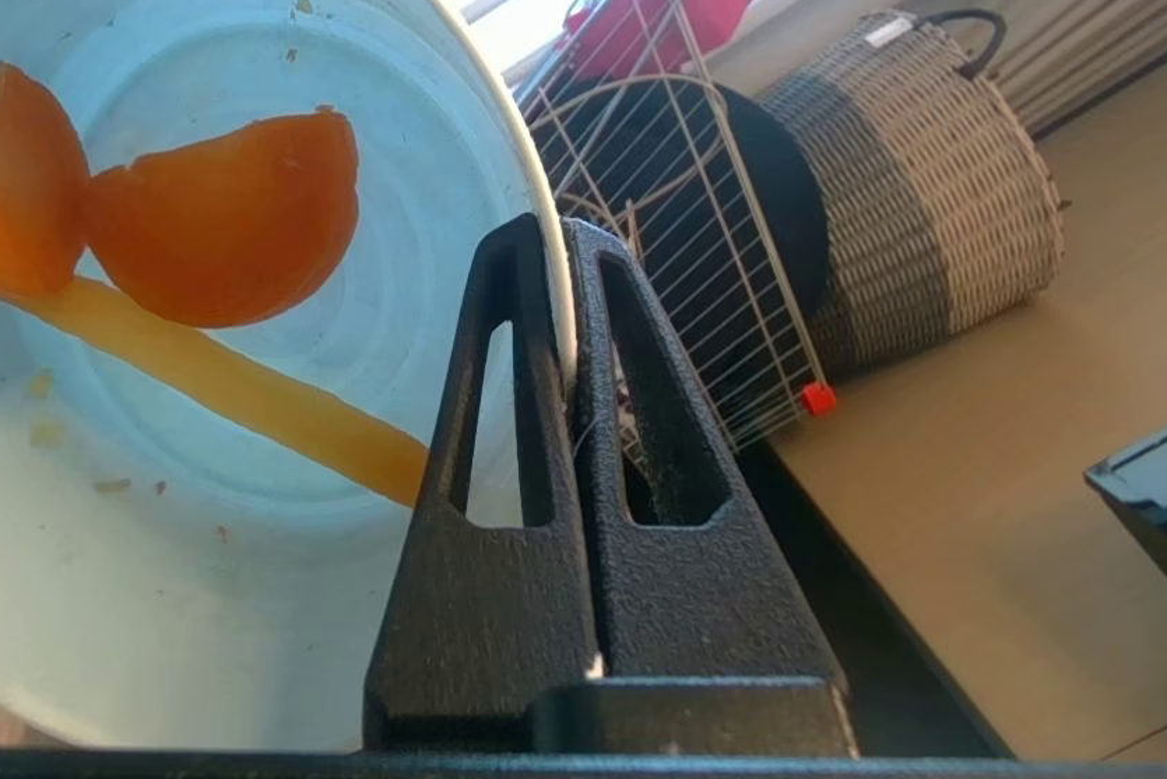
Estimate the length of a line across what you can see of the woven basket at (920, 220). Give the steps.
Physical size ≈ 37.8 cm
Edges: (857, 25), (957, 332)
Apparent size = √((957 - 857)² + (332 - 25)²) = 323 px
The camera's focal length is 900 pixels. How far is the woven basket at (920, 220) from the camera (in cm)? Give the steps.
Distance from the camera = focal length · physical size / apparent size = 900 · 37.8 / 323 = 105.3 cm
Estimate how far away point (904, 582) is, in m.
0.86
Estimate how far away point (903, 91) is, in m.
1.01
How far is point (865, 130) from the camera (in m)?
1.01
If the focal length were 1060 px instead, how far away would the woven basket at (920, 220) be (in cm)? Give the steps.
Distance from the camera = focal length · physical size / apparent size = 1060 · 37.8 / 323 = 124.0 cm
